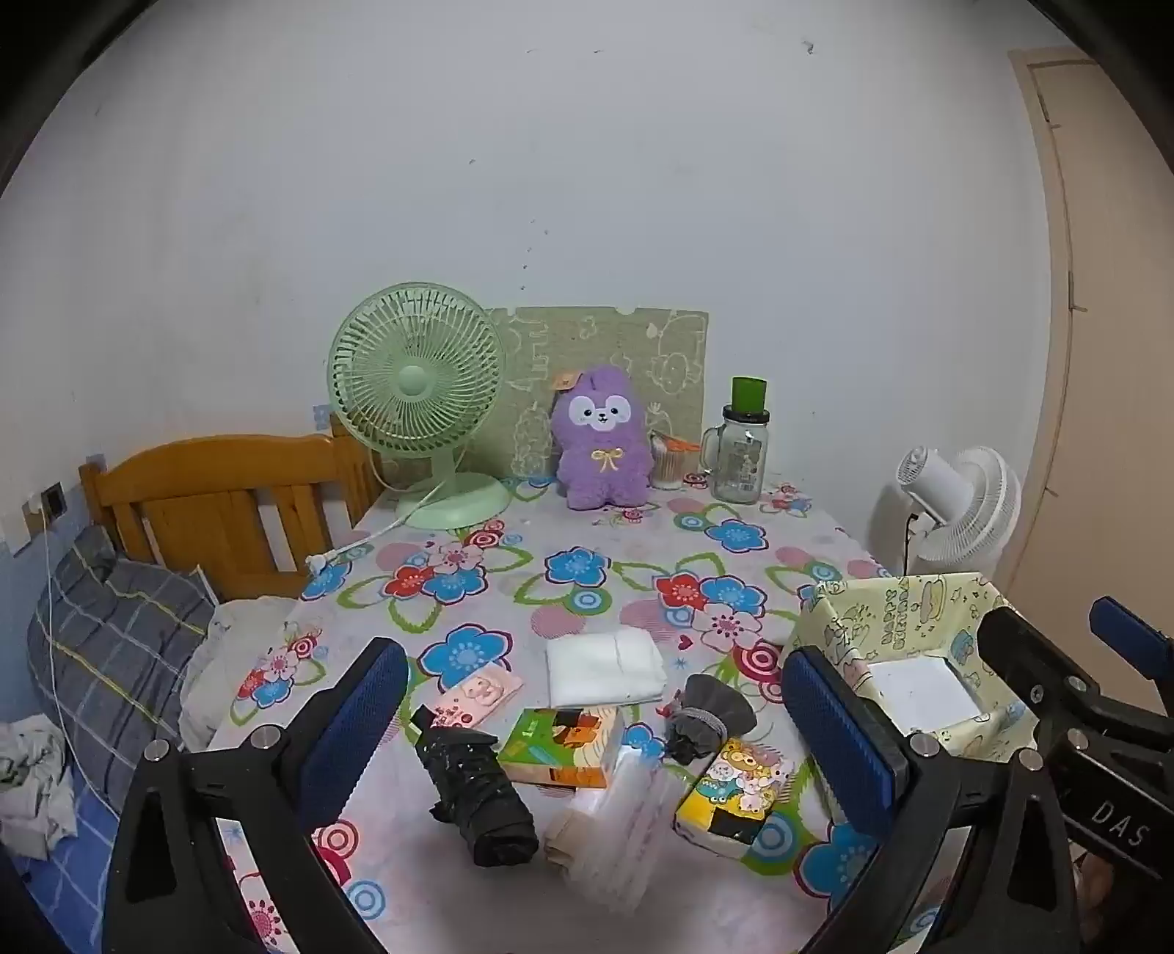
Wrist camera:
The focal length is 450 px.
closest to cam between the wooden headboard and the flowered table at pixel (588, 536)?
flowered table

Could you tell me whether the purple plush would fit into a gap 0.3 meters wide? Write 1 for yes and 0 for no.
1

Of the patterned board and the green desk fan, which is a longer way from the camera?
patterned board

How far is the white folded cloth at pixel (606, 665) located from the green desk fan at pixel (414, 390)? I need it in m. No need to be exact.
0.35

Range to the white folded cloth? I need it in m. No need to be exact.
0.34

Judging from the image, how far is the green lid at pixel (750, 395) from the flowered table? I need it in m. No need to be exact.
0.31

